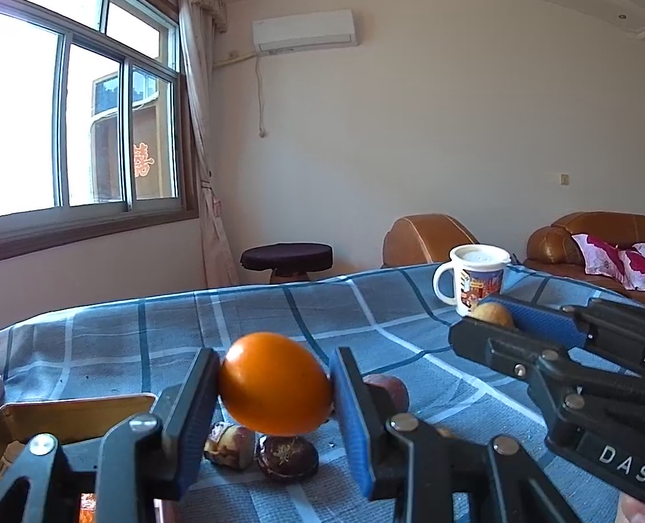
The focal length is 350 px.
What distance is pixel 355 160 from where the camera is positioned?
8.202ft

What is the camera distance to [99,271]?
1.346 meters

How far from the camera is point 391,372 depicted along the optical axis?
360 mm

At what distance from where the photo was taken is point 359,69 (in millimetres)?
2361

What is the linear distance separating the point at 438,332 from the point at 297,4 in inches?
113.18

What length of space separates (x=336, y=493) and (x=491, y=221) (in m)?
2.668

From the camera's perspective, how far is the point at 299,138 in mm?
2505

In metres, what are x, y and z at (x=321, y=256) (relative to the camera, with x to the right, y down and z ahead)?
(-0.009, -0.032, 2.169)

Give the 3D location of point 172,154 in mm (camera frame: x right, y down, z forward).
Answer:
(-1006, -743, 2142)

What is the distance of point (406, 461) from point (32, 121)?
1.611 metres

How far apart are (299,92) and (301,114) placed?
0.180 meters

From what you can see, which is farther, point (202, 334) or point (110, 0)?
point (110, 0)

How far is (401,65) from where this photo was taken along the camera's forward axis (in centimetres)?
231.9

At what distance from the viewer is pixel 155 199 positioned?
1.954 meters

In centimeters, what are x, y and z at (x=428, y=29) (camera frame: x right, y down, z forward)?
(91.3, -183.6, 223.5)

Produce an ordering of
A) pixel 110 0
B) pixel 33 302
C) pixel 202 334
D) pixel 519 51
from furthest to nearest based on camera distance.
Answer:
pixel 519 51, pixel 110 0, pixel 33 302, pixel 202 334

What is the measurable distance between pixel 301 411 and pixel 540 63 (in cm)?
330.9

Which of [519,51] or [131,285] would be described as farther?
[519,51]

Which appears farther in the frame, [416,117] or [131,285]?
[416,117]

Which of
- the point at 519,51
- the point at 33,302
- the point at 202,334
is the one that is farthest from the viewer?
the point at 519,51

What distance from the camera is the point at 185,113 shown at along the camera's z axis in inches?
85.83

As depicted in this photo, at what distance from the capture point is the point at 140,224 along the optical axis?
5.514 ft

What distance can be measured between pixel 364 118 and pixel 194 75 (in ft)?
4.126
